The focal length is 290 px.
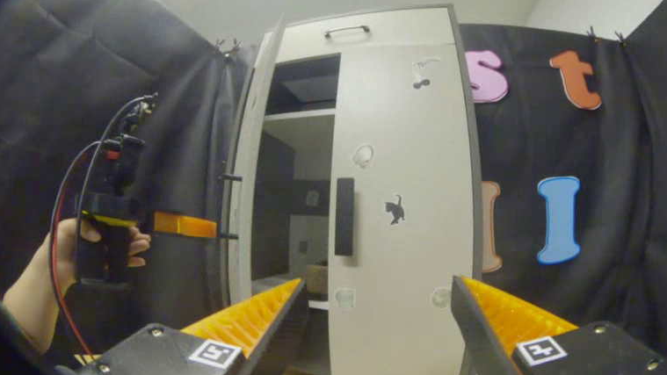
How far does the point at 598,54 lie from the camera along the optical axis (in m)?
0.613

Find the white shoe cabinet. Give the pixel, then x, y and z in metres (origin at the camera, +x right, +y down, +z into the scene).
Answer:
[378,33], at (0.097, -0.424, 0.583)

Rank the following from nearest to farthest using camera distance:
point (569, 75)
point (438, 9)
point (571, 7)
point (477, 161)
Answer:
point (477, 161), point (438, 9), point (569, 75), point (571, 7)

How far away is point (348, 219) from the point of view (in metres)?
0.512

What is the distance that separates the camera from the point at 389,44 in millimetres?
566

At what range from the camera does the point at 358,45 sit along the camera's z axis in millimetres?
593

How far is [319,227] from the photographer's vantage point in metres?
0.847

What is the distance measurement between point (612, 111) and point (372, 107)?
92.3cm

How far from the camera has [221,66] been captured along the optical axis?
3.493 feet

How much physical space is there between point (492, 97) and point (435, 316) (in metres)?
0.783

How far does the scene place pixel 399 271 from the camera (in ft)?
1.563

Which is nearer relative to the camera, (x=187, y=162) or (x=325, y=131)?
(x=325, y=131)

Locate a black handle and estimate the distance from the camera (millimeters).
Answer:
(344,216), 515 millimeters

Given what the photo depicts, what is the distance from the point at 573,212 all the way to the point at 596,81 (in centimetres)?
59.0

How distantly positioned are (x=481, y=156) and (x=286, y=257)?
70.5cm

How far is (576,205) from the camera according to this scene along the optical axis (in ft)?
2.122

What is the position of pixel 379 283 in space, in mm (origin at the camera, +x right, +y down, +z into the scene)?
(79, 202, 486)

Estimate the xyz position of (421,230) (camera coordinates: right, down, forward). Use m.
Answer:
(0.154, 0.089, 0.475)

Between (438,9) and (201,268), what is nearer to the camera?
(438,9)
